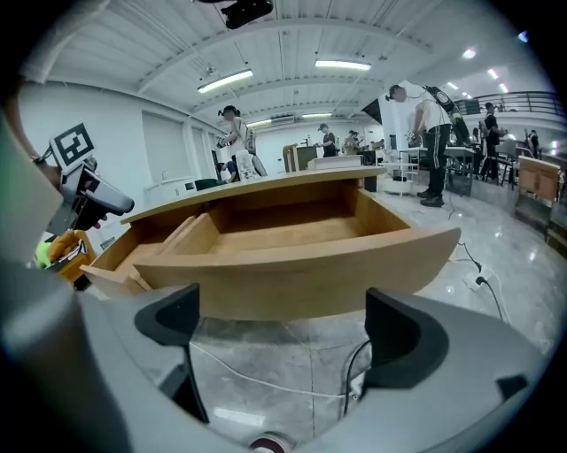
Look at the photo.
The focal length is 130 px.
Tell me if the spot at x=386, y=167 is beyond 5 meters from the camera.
Nope

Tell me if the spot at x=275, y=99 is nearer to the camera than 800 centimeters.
Yep

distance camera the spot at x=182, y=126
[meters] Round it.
Its depth is about 2.86 meters.

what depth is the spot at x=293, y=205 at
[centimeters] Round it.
It's roughly 38 centimeters from the lens.

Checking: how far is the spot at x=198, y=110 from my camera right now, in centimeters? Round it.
Roughly 270 centimeters.

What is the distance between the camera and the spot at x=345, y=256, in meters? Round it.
The depth is 0.10 meters.

